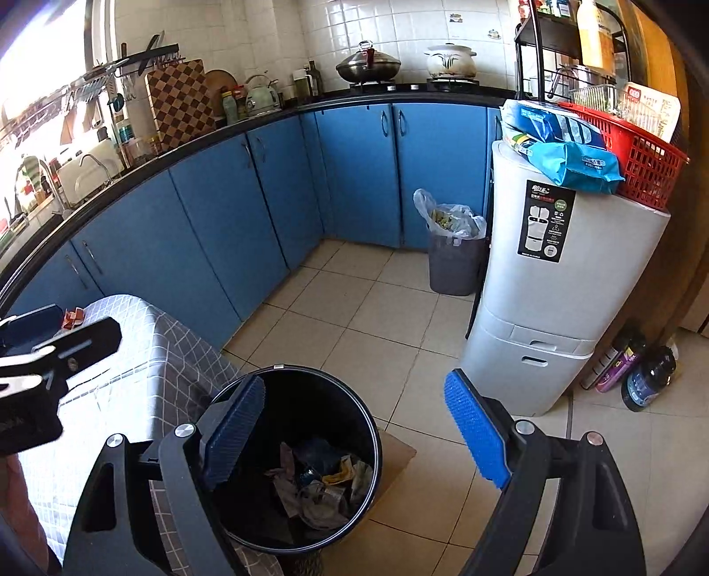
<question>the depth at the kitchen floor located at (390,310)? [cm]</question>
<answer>It's roughly 109.9 centimeters from the lens.</answer>
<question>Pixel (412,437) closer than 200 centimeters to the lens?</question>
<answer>Yes</answer>
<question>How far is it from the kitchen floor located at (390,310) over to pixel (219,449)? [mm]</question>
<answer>About 1049 millimeters.</answer>
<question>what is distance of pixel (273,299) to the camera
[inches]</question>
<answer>I'd estimate 48.6 inches.</answer>
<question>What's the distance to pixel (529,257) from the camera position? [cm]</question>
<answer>The camera is 38.9 centimeters from pixel (529,257).</answer>
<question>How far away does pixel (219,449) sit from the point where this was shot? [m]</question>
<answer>0.067 meters, roughly.</answer>
